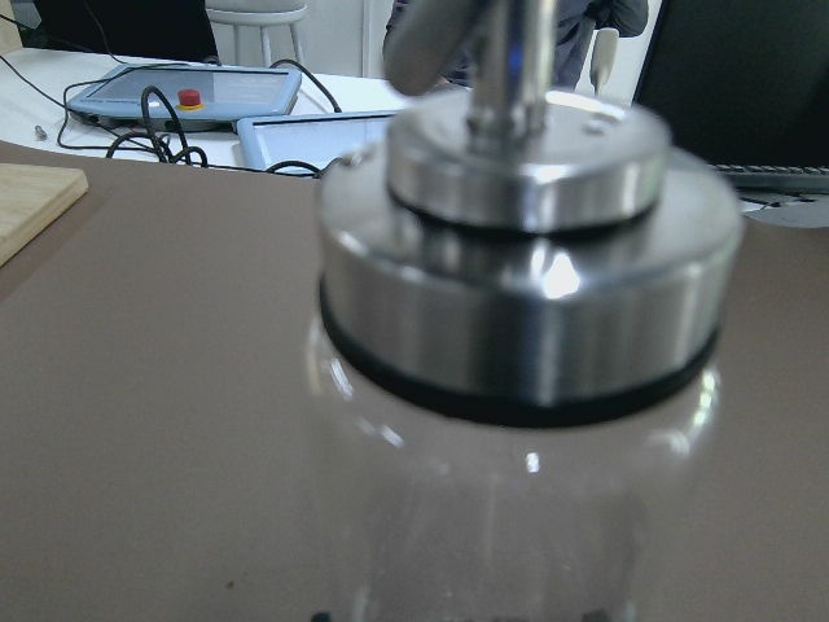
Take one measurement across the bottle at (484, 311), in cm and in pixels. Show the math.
Real size: about 24.0 cm
Edges: (320, 311), (719, 311)
Size in pixels = 719 - 320 = 399 px
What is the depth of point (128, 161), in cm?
48.9
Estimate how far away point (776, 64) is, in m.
0.46
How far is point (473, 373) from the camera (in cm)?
27.0
